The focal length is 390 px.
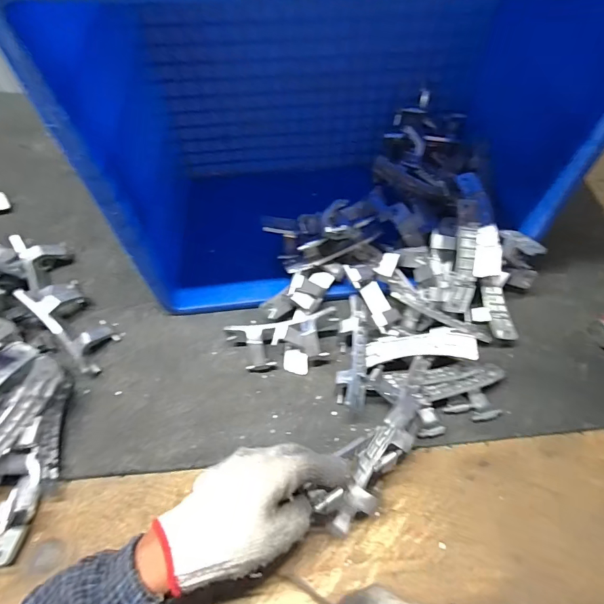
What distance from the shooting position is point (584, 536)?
41.9 cm

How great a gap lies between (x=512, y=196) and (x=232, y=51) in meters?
0.45

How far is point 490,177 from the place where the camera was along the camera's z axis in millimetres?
582

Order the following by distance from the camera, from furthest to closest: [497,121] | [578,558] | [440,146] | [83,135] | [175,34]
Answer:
[440,146], [497,121], [175,34], [578,558], [83,135]

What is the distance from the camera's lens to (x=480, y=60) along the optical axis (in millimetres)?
560

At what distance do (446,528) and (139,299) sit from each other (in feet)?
1.67

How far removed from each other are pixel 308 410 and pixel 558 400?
1.089 ft

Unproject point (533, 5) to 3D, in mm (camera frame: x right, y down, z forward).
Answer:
(299, -383, 464)

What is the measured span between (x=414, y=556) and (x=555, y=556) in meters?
0.15

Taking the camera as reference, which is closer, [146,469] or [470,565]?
[470,565]

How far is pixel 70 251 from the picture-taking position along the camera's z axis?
64.7cm

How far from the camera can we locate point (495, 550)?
16.34 inches

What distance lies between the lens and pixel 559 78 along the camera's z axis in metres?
0.44

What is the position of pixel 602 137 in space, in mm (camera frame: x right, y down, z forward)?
(315, -172, 378)

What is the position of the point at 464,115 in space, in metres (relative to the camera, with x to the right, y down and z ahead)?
(0.266, -0.304, 0.601)

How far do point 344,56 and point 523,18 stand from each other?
244 mm

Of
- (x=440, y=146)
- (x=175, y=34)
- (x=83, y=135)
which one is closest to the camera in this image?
(x=83, y=135)

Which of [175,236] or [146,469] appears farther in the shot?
[175,236]

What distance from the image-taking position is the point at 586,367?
20.42 inches

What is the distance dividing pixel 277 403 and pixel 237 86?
46.8 centimetres

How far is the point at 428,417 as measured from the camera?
48.0 cm

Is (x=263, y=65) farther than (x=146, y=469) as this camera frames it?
Yes

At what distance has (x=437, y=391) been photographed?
1.569ft
